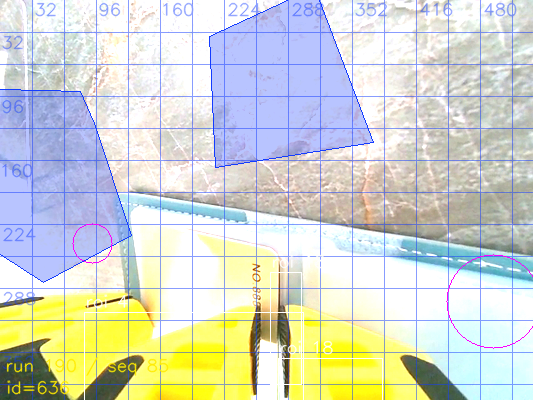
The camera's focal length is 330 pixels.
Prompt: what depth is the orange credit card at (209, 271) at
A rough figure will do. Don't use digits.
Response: One hundred two millimetres.

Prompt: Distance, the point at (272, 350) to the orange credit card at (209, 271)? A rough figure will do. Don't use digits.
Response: Thirty millimetres.

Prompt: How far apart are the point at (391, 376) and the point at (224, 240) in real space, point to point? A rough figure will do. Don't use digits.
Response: Fifty-six millimetres.

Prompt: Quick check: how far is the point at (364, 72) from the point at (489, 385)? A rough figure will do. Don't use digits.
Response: Seventy-five millimetres.

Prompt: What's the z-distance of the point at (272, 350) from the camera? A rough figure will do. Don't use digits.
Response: Ninety-seven millimetres.

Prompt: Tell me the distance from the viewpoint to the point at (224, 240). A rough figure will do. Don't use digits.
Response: Ninety-seven millimetres.

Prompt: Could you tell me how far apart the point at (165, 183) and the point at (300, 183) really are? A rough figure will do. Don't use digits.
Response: Fifty-one millimetres.

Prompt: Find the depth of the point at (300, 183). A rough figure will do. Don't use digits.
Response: Eighty-seven millimetres.

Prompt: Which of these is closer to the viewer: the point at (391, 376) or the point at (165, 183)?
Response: The point at (391, 376).

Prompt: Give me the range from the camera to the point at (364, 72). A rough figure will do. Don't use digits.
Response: Seventy-three millimetres.

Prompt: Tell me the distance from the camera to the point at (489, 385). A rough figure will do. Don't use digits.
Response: Seventy-two millimetres.

